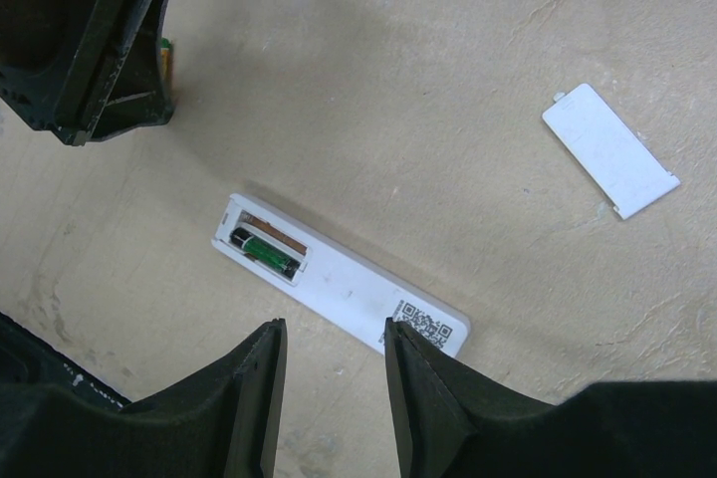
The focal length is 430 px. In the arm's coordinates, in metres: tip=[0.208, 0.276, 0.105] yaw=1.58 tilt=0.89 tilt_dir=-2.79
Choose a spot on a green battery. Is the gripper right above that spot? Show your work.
Green battery: pixel (247, 241)
Going straight down, the gripper lands at: (392, 299)
Gap right in the image ≈ -0.084 m
Gap up in the image ≈ 0.030 m
Image right, in the arm's axes = (cos(yaw), sin(yaw)) = (cos(1.58), sin(1.58)) = (-0.009, 1.000)
Image up, in the arm's axes = (-sin(yaw), cos(yaw)) = (-1.000, -0.009)
Move = gap right × image right + gap up × image up = -0.084 × (-0.009, 1.000) + 0.030 × (-1.000, -0.009) = (-0.029, -0.084) m
New position = tip + move = (0.208, 0.276) + (-0.029, -0.084) = (0.179, 0.192) m
Length of the move = √((-0.029)² + (-0.084)²) = 0.089 m
Lined up (within 0.02 m)? 0.089 ≥ 0.02, so no
